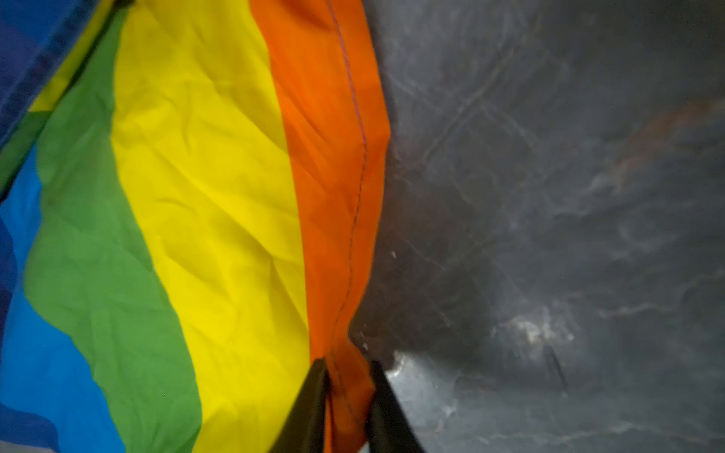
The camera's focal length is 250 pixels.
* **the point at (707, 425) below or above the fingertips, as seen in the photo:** below
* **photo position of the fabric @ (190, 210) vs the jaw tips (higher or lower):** higher
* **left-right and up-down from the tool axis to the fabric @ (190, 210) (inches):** 2.7 left; 1.7 up
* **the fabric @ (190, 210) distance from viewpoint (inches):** 4.4
